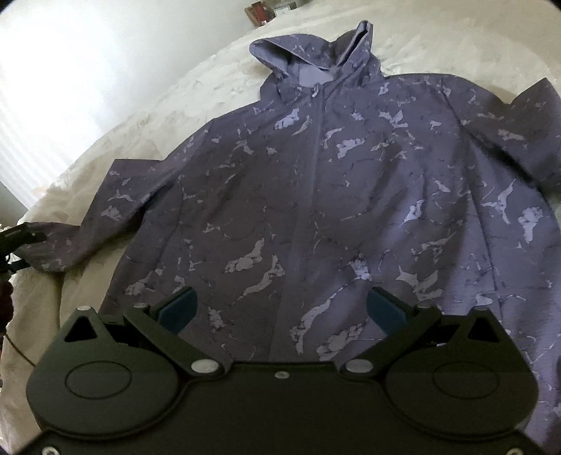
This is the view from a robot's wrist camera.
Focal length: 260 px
Camera-to-spot at pixel (x=174, y=284) range?
Answer: 0.221 meters.
In three-dimensional space, how far apart are the spot at pixel (x=406, y=326) and the spot at pixel (x=256, y=300)?
Answer: 0.130 meters.
camera to the spot at pixel (x=140, y=94) distance pls
Answer: 1.133 meters.
Which of these two is further from the camera: the spot at pixel (x=108, y=209), the spot at pixel (x=256, y=300)?
Answer: The spot at pixel (x=108, y=209).
